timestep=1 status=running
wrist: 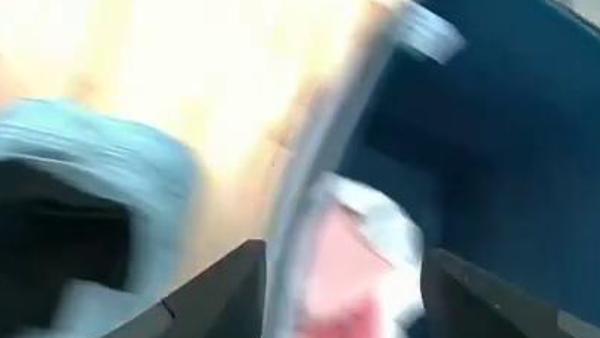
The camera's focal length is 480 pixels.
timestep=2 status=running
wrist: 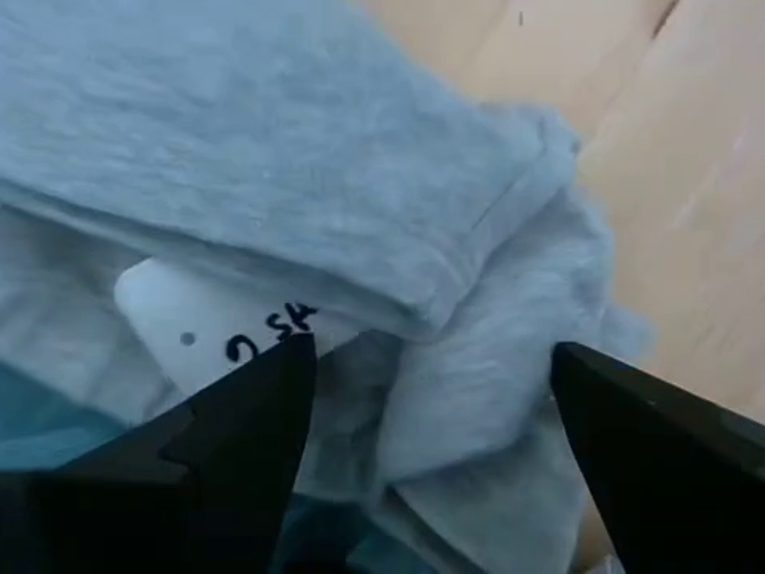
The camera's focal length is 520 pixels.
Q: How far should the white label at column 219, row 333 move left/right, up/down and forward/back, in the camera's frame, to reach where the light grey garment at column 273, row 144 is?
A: 13 mm right / 35 mm up / 10 mm back
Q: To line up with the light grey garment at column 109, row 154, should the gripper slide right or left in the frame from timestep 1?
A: Left
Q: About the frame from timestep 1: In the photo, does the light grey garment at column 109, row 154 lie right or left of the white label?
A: Left
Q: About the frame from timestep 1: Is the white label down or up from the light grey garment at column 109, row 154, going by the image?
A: Up
